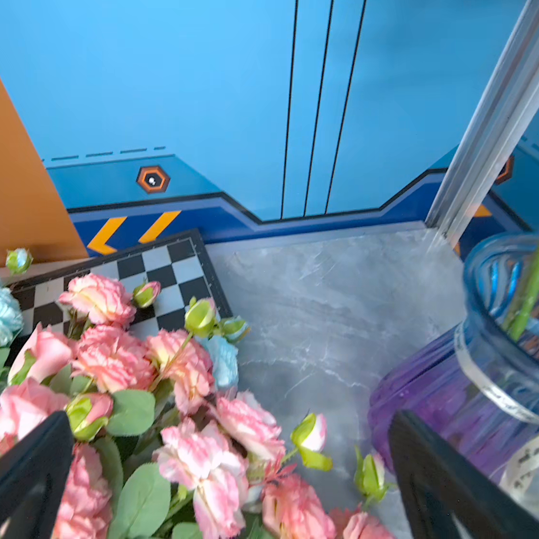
wondering how long the pink rose seen at (97,295) is
(in m) Just the number.
0.079

What's the distance to the pink rose seen at (97,295) from the camera position, in m? Just the number.
0.335

Given the pink bloom seen at (110,359) and the checkerboard seen at (171,261), return the one closer to the camera.
pink bloom

